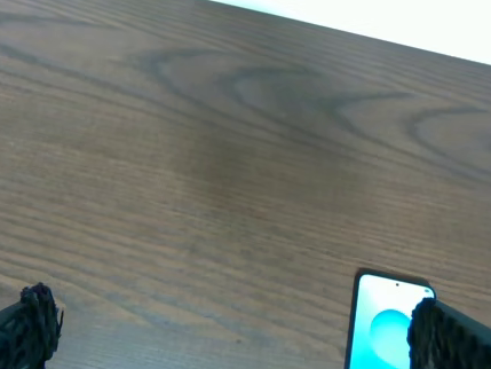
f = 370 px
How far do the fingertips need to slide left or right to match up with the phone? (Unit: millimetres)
right 141mm

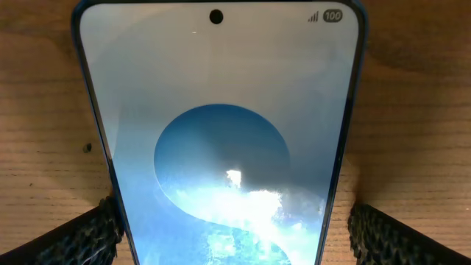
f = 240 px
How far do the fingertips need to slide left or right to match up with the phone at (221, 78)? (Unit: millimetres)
left 3mm

